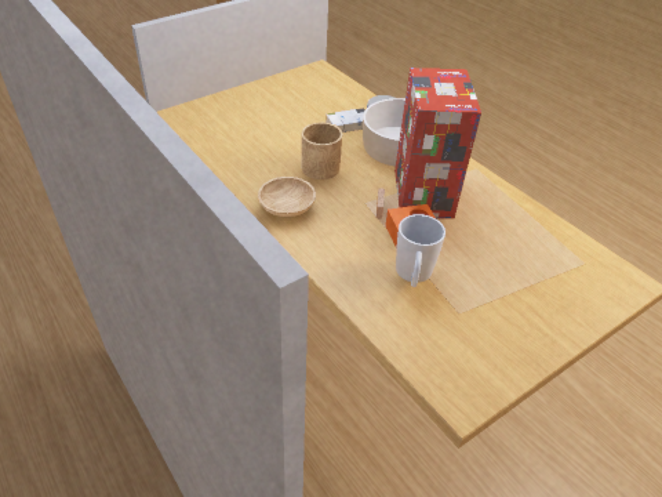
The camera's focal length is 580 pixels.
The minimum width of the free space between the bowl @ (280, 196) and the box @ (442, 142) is 17.1 centimetres.
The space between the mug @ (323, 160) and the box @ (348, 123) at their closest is 6.8 centimetres.
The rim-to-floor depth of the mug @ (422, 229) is 9.4 centimetres.
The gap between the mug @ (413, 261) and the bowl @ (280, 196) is 20.0 centimetres.
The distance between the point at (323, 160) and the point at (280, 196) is 11.8 centimetres.
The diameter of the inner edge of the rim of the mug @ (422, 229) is 7.3 centimetres.
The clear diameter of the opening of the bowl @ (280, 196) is 10.6 centimetres.
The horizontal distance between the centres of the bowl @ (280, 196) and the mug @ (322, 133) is 15.0 centimetres.
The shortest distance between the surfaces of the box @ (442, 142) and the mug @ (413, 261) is 10.4 centimetres.
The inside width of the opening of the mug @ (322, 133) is 7.8 centimetres.
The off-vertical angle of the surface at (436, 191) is 0°.
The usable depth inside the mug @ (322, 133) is 8.7 centimetres.
